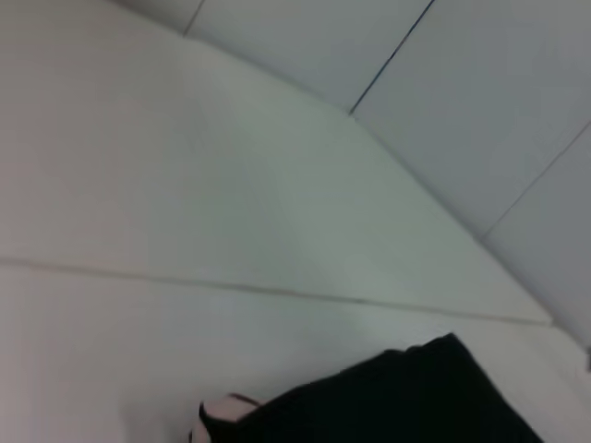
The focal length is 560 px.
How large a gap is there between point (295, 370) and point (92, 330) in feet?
0.436

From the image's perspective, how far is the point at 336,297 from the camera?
0.476 m

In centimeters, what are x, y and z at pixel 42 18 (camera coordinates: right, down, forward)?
(-25.3, -21.1, 58.1)

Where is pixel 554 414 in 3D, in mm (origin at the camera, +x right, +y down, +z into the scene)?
(262, 189, 563)

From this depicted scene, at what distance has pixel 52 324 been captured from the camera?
0.903 feet

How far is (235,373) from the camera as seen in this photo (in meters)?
0.325

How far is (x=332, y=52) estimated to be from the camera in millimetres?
1031

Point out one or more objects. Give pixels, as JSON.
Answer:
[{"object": "black shirt", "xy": [406, 398]}]

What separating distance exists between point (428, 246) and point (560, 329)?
0.255m

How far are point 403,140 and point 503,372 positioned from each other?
1.921 feet

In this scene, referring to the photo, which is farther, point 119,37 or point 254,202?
point 119,37

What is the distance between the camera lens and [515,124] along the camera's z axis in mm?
931

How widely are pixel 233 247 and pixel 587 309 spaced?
0.624m

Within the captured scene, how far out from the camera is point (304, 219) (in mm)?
569

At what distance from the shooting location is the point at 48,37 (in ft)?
1.811

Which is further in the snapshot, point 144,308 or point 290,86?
point 290,86

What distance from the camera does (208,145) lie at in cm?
57.1

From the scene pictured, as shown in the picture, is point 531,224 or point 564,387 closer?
point 564,387
